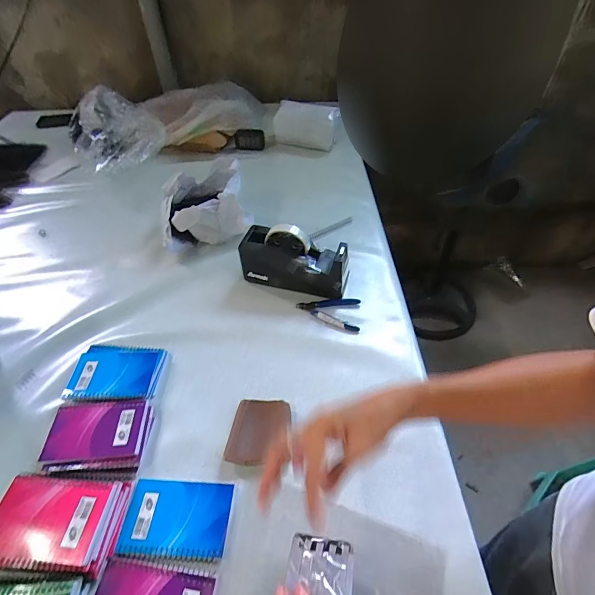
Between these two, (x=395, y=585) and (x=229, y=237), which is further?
(x=229, y=237)

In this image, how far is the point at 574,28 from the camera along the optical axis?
1.27m

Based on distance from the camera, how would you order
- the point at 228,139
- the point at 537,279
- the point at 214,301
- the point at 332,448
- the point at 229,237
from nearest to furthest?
the point at 332,448, the point at 214,301, the point at 229,237, the point at 228,139, the point at 537,279

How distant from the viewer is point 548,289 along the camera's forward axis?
5.970 feet

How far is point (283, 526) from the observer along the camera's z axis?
43.9cm

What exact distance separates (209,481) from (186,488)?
3.1 cm

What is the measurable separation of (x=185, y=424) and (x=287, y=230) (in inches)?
14.42

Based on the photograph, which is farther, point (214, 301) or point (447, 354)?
point (447, 354)

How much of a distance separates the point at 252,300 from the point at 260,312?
1.25 inches

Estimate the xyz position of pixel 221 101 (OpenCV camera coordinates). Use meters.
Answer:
(-0.244, -0.624, 1.145)

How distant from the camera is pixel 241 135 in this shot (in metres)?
1.11

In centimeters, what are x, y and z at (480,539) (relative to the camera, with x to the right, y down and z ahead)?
(59.0, 77.8, 115.7)

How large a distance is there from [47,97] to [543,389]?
1932mm

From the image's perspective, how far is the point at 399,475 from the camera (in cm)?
47.7

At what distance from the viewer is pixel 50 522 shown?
1.402 feet

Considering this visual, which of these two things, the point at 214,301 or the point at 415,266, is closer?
the point at 214,301

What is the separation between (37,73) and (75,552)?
1.73 m

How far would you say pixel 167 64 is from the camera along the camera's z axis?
1368 mm

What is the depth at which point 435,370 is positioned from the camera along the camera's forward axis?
1.66m

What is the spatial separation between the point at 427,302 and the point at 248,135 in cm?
117.4

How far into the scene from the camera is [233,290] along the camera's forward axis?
698 mm

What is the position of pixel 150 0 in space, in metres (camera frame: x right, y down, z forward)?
(-0.486, -0.984, 1.186)

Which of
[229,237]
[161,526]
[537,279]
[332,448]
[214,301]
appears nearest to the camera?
[332,448]
